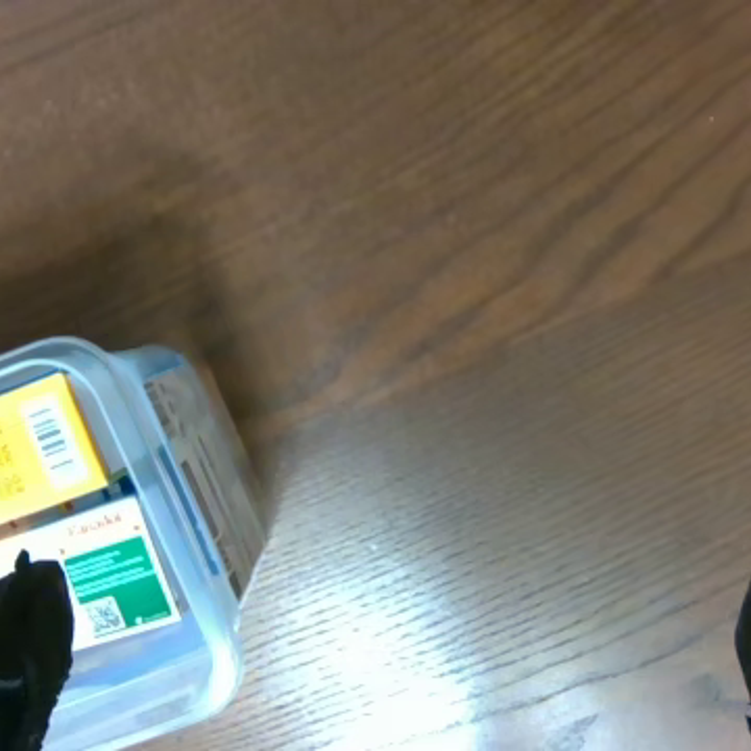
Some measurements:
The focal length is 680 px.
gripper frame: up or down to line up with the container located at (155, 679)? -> down
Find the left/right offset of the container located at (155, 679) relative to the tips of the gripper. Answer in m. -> left by 0.095 m
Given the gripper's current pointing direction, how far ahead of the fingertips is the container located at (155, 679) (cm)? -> 11.3 cm
